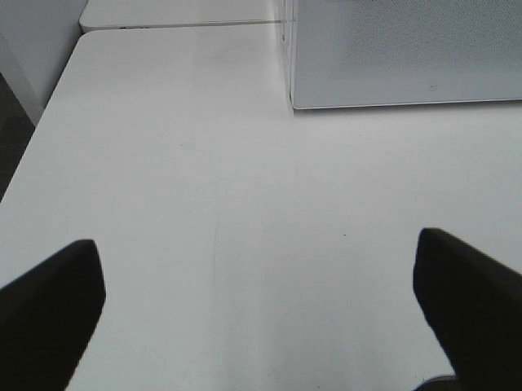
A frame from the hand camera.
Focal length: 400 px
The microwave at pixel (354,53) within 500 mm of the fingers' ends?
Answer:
Yes.
